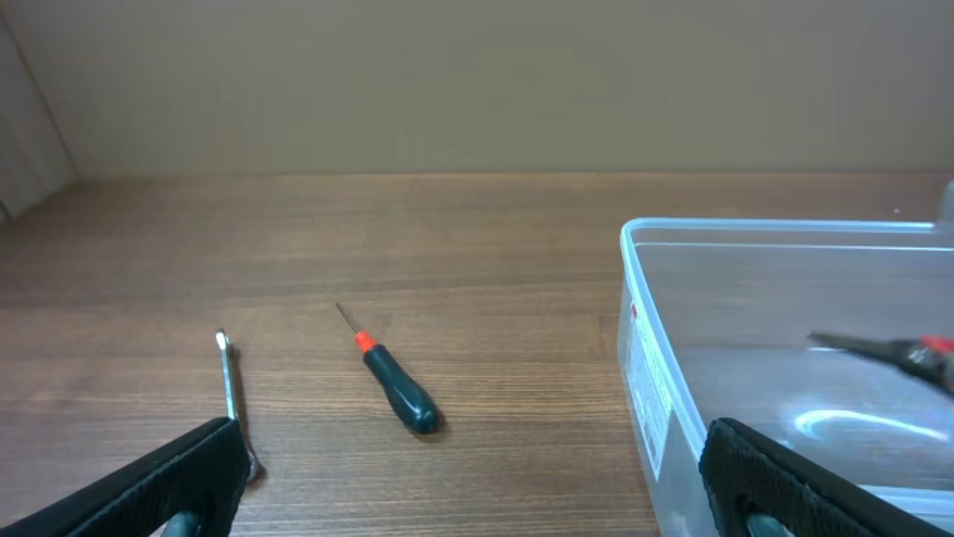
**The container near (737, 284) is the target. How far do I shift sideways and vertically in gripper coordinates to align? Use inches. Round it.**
right by 7 inches and down by 3 inches

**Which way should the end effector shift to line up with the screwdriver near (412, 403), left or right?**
left

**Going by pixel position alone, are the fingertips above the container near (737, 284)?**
no

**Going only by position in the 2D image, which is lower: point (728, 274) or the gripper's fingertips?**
the gripper's fingertips

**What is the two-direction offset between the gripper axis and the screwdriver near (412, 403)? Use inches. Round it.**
left by 2 inches and down by 5 inches

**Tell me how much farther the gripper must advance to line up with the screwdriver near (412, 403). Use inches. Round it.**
around 6 inches

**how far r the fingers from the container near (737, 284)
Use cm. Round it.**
around 28 centimetres

